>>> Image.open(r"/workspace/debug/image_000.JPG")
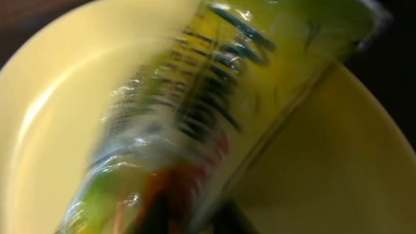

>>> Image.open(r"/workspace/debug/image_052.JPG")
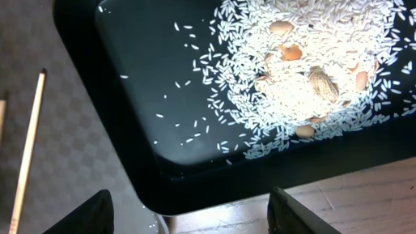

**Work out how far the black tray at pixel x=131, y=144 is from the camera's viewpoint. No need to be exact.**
About 21 centimeters

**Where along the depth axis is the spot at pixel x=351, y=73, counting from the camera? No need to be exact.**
About 20 centimeters

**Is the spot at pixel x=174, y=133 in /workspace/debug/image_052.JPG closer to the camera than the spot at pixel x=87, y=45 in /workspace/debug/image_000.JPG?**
No

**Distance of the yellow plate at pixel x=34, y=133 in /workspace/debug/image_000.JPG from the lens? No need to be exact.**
About 12 centimeters

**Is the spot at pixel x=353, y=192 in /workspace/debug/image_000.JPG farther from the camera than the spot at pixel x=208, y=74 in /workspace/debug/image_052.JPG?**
No

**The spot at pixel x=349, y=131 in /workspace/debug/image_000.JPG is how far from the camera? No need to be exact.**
About 9 centimeters

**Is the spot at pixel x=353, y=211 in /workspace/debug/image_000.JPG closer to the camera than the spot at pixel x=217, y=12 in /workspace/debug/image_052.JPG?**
Yes

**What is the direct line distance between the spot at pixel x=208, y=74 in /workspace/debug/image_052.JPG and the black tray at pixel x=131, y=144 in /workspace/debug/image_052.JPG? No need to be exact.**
About 9 centimeters

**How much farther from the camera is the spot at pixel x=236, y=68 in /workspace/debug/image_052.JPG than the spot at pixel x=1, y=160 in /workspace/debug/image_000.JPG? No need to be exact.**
9 centimeters

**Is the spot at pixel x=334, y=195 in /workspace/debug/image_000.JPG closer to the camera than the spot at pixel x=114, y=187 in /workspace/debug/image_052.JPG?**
Yes

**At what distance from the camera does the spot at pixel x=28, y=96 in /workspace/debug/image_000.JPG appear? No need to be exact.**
About 11 centimeters

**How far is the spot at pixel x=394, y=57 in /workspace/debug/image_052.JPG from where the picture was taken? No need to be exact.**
About 20 centimeters

